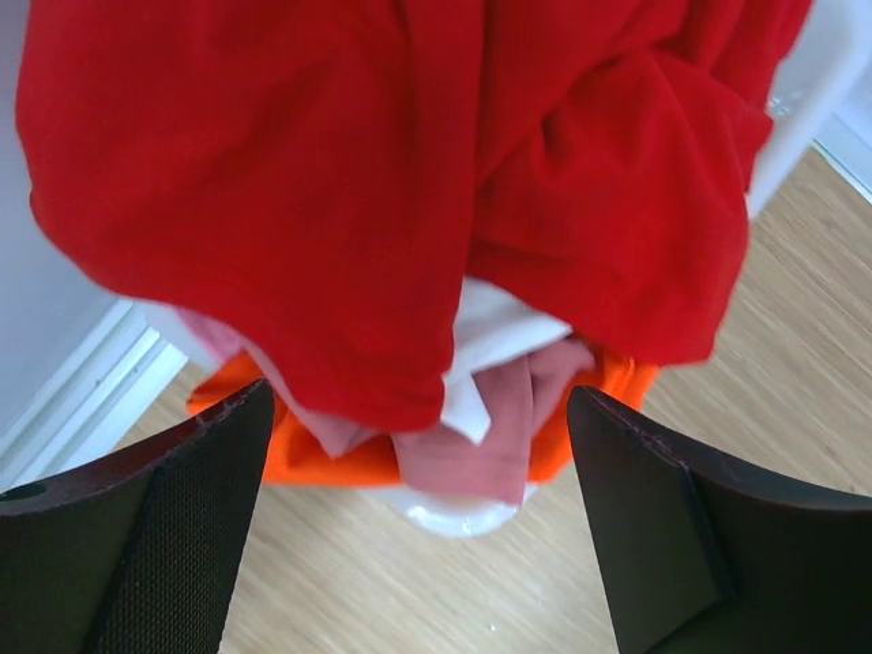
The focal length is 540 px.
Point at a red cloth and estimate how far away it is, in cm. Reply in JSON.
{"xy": [294, 170], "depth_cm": 17.4}
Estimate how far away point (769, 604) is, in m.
0.066
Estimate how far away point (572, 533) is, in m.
0.374
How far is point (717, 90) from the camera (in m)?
0.177
